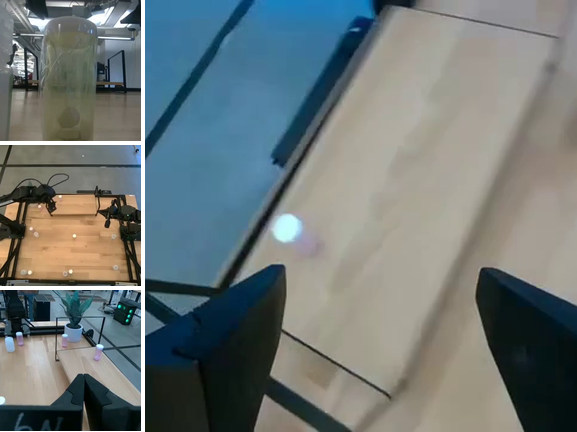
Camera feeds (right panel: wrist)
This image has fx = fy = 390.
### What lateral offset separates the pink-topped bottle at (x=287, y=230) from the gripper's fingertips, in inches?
For the pink-topped bottle at (x=287, y=230): 2.6in left.

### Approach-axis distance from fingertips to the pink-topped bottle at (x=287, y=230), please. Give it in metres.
About 0.232m along the axis.

